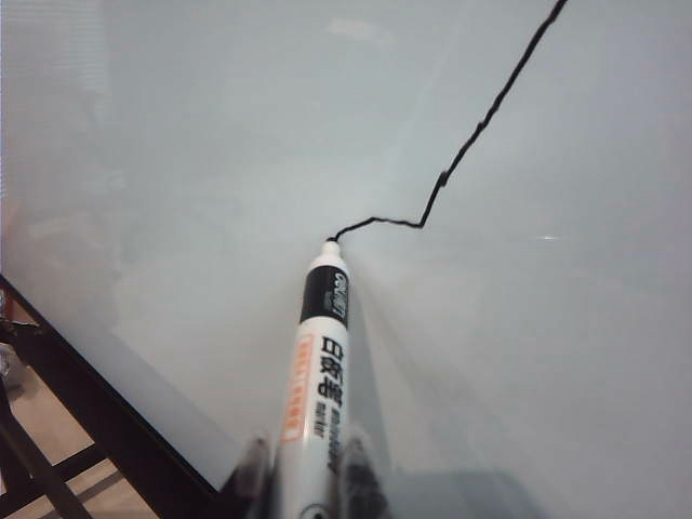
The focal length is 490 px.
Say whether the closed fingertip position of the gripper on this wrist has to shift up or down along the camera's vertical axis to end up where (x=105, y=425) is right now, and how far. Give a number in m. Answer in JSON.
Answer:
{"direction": "down", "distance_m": 0.107}

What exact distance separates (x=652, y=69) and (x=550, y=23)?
0.027 metres

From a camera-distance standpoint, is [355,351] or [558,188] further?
[355,351]

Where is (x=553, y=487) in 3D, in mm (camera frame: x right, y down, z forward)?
(66, 76, 163)

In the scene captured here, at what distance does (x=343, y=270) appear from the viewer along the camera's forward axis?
155 mm

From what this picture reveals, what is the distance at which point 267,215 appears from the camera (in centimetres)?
22.0

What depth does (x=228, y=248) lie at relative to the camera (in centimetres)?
24.7

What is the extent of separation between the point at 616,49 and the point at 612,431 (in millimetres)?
104

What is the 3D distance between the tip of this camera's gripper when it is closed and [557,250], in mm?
88

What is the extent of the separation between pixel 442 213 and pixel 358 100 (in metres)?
0.049

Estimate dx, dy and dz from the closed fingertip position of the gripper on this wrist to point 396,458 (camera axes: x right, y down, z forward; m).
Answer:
(0.028, 0.048, 0.114)

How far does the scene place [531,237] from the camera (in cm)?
14.3

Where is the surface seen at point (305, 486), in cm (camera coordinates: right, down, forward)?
(-0.8, 4.1, 8.9)

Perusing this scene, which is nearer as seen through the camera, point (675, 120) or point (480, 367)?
point (675, 120)

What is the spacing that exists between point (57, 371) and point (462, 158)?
478 mm

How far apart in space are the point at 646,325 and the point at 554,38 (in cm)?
7.8

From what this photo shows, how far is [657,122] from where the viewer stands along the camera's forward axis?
0.115 m

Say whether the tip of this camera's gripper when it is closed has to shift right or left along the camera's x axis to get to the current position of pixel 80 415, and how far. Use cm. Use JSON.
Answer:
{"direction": "left", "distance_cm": 23.2}

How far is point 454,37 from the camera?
0.462 ft

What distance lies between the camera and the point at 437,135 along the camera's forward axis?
153 mm

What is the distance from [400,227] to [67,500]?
1.255 metres

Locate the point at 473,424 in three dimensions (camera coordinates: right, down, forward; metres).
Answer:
(0.043, 0.060, 0.177)

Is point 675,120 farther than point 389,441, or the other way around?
point 389,441

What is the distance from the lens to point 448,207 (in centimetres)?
15.8

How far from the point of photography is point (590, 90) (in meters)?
0.122
